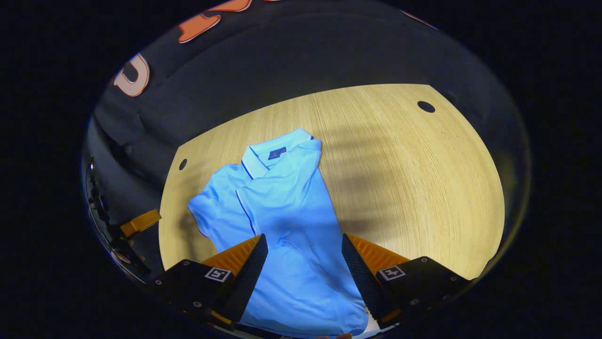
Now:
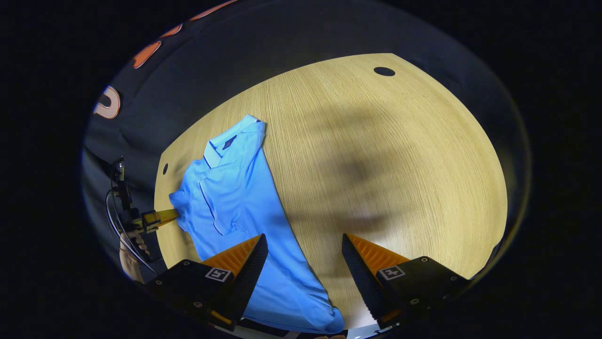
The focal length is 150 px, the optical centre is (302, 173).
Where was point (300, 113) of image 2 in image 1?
[357, 137]
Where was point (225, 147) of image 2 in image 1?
[270, 157]
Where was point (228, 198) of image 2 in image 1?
[277, 213]
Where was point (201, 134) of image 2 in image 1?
[236, 136]
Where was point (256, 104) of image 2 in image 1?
[305, 118]
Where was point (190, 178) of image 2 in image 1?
[221, 183]
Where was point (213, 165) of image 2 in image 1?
[257, 175]
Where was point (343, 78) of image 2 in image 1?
[392, 109]
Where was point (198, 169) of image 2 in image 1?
[233, 175]
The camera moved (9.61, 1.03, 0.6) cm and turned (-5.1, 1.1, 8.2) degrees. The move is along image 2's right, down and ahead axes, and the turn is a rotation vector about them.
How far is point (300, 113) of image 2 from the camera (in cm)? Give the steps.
In image 1: (357, 137)
Lens distortion: too large to triangulate
Depth by eye ≈ 27.5 cm
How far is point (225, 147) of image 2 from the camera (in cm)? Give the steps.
In image 1: (270, 157)
Lens distortion: too large to triangulate
Depth by eye ≈ 30.6 cm
